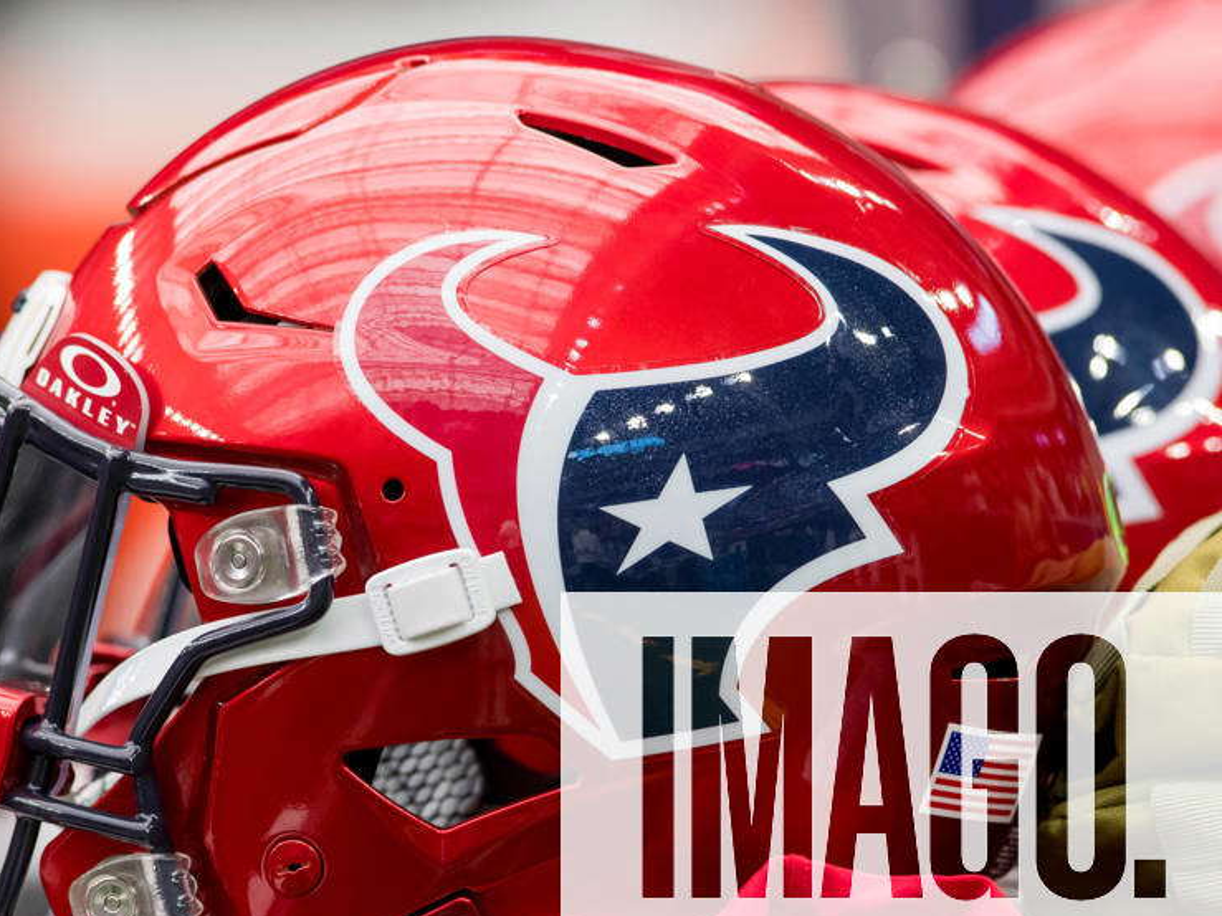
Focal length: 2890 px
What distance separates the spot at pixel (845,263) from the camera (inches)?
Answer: 29.9 in.
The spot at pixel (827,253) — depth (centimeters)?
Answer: 76.0 cm.
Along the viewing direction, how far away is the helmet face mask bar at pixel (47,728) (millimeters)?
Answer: 754 mm.
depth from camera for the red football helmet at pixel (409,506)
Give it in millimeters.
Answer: 738 mm.
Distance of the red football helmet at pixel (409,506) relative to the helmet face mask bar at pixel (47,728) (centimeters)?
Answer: 11.2 cm.
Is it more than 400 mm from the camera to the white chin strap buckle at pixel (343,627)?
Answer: Yes.
